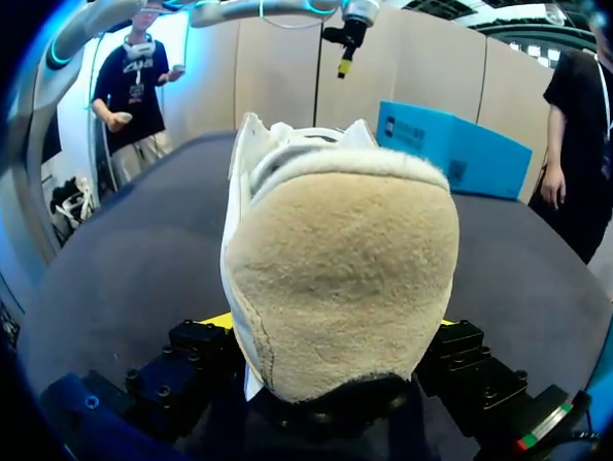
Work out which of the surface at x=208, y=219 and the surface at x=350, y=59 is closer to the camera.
surface at x=208, y=219

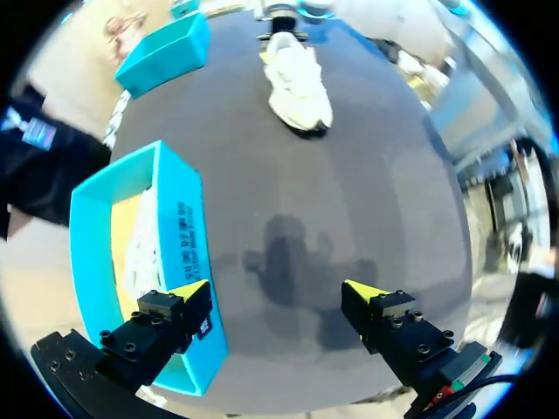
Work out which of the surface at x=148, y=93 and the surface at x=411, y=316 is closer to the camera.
surface at x=411, y=316

